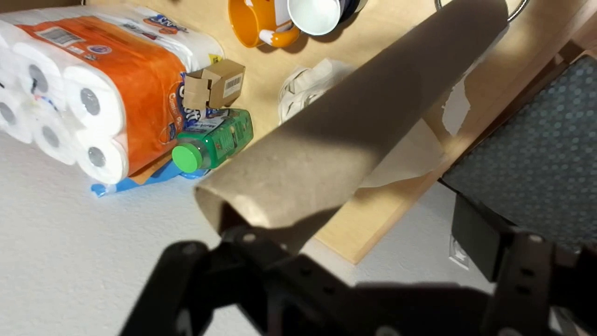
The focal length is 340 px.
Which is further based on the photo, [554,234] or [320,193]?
[554,234]

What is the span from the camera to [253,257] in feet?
0.34

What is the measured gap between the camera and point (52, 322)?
1.841 feet

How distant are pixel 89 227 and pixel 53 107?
0.839 ft

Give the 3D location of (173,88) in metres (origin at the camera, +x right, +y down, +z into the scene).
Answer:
(-0.233, -0.146, 0.627)

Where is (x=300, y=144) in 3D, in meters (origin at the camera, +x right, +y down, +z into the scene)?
(0.000, -0.011, 0.152)

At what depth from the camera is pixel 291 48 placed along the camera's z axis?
67.5cm

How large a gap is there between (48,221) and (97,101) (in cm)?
31.2

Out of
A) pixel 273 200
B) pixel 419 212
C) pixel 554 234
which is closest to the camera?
pixel 273 200

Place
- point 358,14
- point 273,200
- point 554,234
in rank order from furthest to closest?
point 554,234, point 358,14, point 273,200

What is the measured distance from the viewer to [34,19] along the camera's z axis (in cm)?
58.2

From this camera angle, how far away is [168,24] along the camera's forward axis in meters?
0.70

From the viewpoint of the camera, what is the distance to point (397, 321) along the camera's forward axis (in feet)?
0.24

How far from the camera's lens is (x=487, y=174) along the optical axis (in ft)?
3.19

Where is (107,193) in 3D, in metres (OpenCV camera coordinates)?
(-0.428, 0.056, 0.759)

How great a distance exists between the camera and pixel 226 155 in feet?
2.37

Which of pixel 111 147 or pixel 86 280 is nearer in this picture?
pixel 111 147

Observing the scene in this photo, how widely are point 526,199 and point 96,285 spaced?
1070mm

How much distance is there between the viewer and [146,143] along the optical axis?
2.045 ft

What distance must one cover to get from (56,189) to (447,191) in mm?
1310

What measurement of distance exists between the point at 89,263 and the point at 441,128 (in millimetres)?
711

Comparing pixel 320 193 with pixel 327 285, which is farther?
pixel 320 193

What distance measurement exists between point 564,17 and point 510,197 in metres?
0.61
